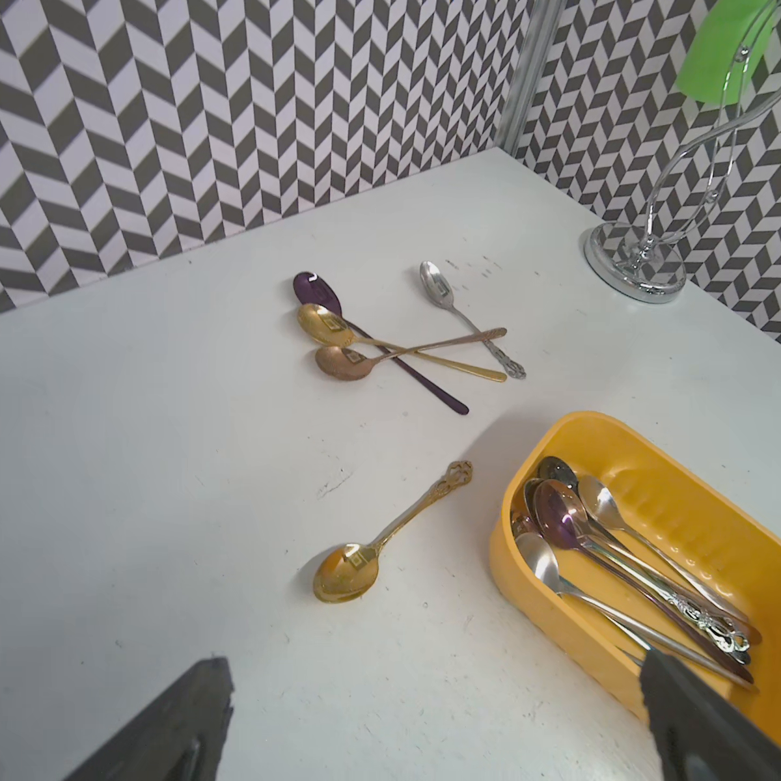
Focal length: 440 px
**Question:** From the jaws, how far left or right is the dark purple spoon near x=313, y=291 (inches)?
**Answer:** left 3.6 inches

**Question:** Sideways distance, fingertips to the gold spoon near x=347, y=571 (inches)?
**Answer:** left 1.5 inches

**Question:** Forward distance along the approach axis, fingertips to the dark purple spoon near x=313, y=291 (inches)?
**Answer:** about 15.3 inches

**Question:** In this picture, how far from the camera is the gold spoon near x=347, y=571 (inches)?
**Answer:** about 12.0 inches

